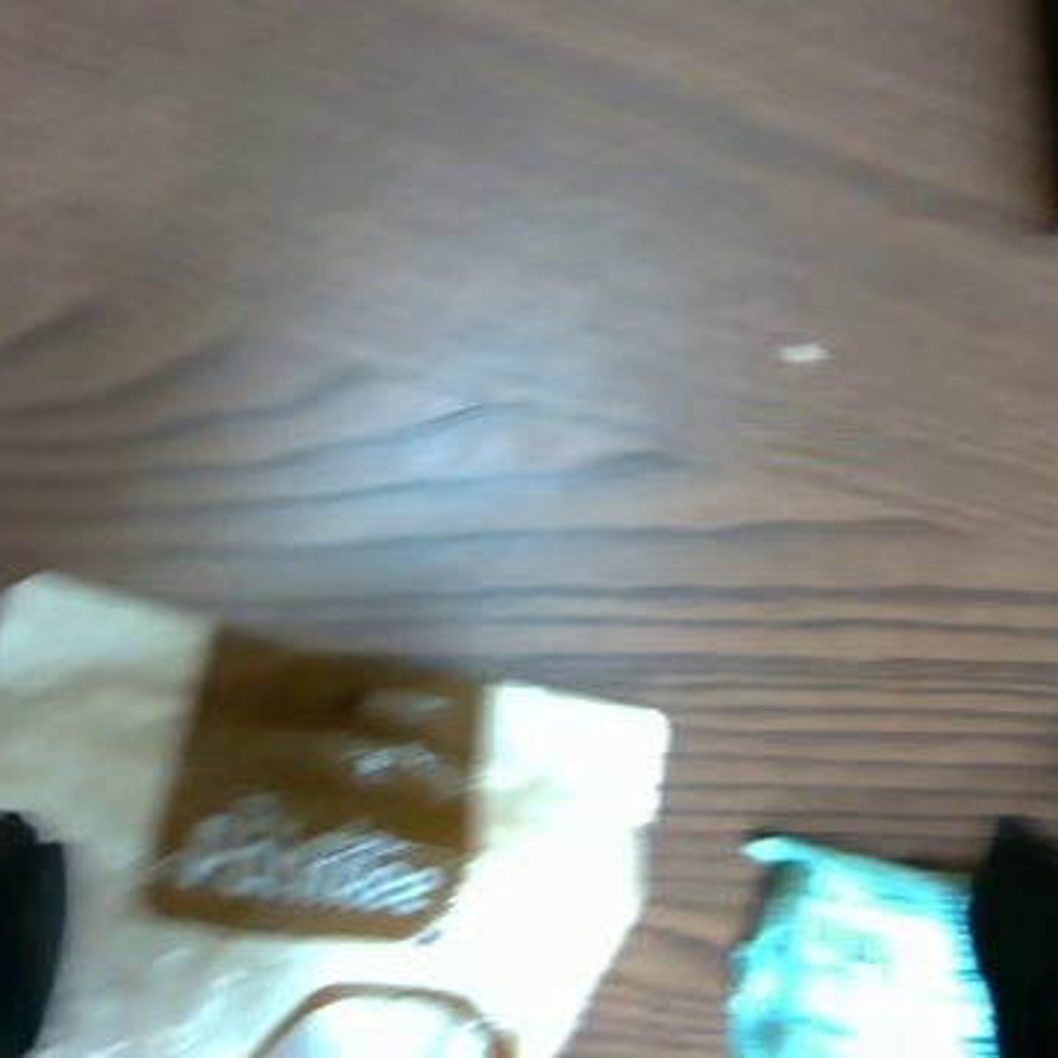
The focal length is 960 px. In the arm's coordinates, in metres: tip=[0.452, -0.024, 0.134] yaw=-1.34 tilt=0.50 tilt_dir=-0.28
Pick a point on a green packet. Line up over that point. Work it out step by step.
Green packet: at (856, 959)
Going straight down, the gripper lands at: (331, 659)
Offset right in the image ~ 0.145 m
Offset up in the image ~ -0.088 m
Image right, in the arm's axes = (cos(yaw), sin(yaw)) = (cos(-1.34), sin(-1.34)) = (0.229, -0.973)
Image up, in the arm's axes = (-sin(yaw), cos(yaw)) = (0.973, 0.229)
Move = offset right * image right + offset up * image up = 0.145 * (0.229, -0.973) + (-0.088) * (0.973, 0.229) = (-0.052, -0.161) m
New position = tip + move = (0.452, -0.024) + (-0.052, -0.161) = (0.400, -0.185) m
Length of the move = sqrt((-0.052)**2 + (-0.161)**2) = 0.169 m
Lined up to begin with (within 0.02 m)? 0.169 >= 0.02, so no
